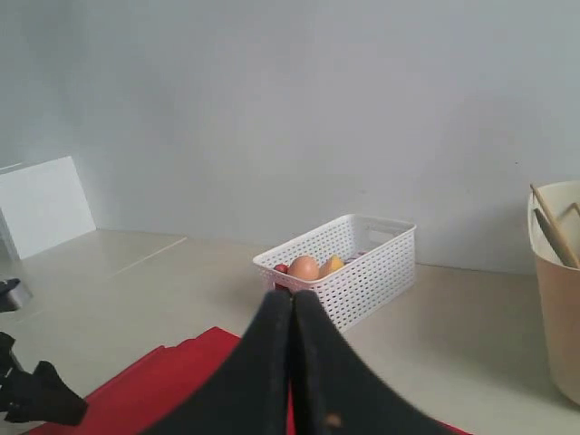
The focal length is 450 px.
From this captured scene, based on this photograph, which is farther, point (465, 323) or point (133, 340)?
point (133, 340)

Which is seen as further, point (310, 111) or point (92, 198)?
point (92, 198)

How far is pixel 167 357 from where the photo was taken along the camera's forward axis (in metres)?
0.573

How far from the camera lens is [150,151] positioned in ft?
3.620

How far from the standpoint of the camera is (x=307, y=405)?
2.83 inches

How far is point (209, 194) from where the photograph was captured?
103.4 centimetres

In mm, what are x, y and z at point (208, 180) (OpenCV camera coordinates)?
(-182, -43, 1020)

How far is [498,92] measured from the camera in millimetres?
599

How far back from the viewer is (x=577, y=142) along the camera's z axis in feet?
1.847

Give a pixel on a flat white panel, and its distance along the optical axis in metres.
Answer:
(41, 207), 1.270 metres

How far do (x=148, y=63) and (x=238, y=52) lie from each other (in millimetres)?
271

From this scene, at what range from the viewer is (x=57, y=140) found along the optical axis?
54.05 inches

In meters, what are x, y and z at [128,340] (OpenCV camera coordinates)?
(-0.246, 0.216, 0.689)

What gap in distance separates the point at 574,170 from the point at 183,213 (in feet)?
2.732

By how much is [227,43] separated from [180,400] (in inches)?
24.57

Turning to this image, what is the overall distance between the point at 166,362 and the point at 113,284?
41.3cm

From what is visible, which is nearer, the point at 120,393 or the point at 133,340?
the point at 120,393

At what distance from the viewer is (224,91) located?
0.897m
